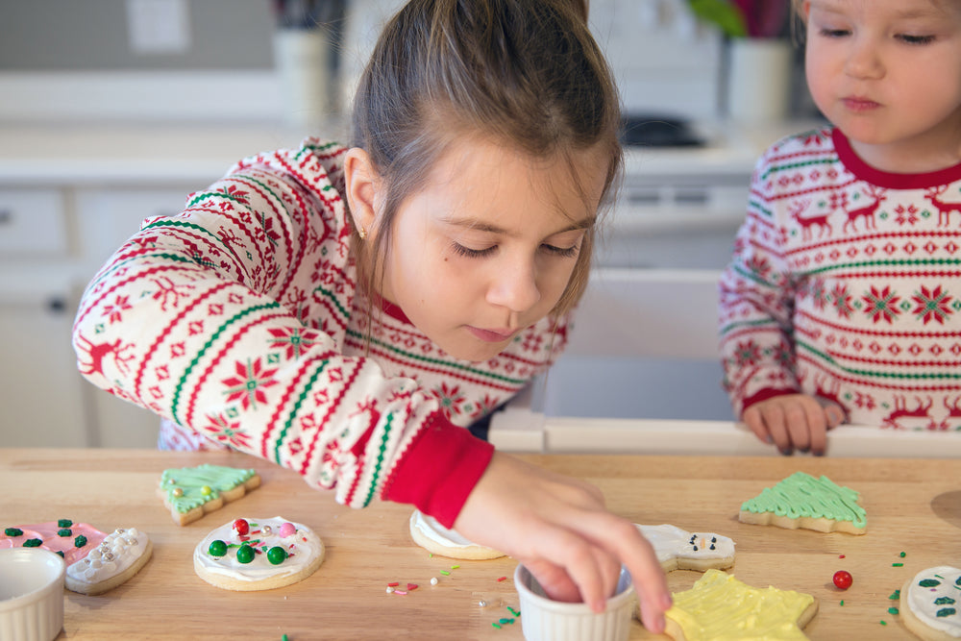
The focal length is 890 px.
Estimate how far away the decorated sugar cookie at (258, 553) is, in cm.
70.8
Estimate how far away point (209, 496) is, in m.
0.816
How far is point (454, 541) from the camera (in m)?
0.733
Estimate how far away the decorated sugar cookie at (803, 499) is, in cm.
77.5
